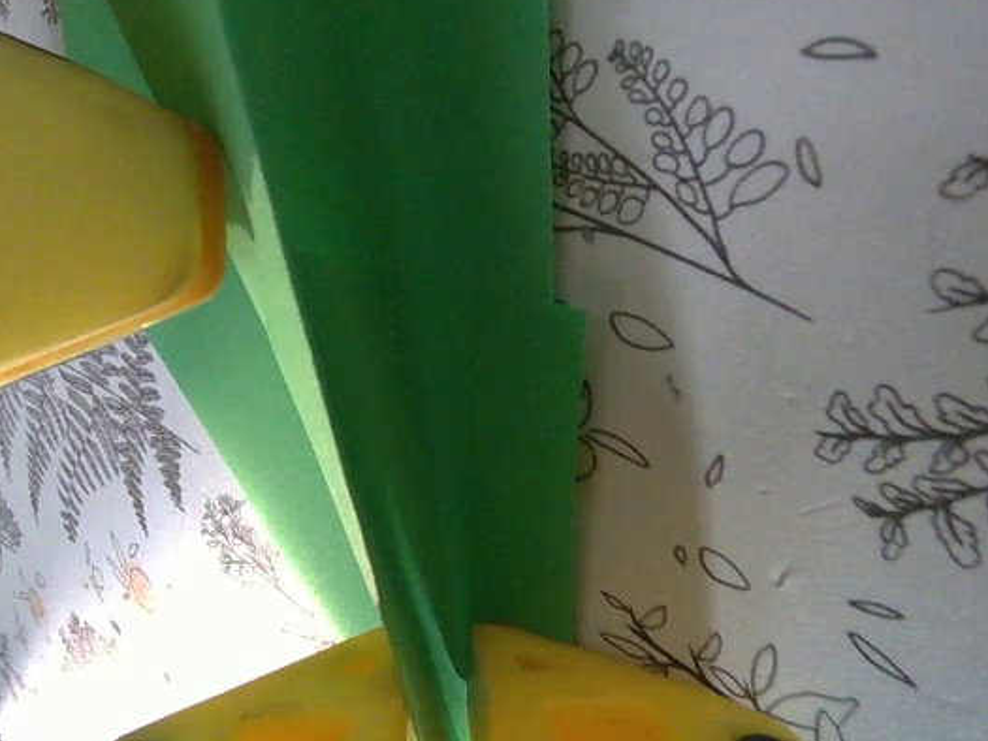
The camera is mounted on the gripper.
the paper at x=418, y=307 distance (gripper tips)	4.7 centimetres.
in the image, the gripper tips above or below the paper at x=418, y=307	Below.
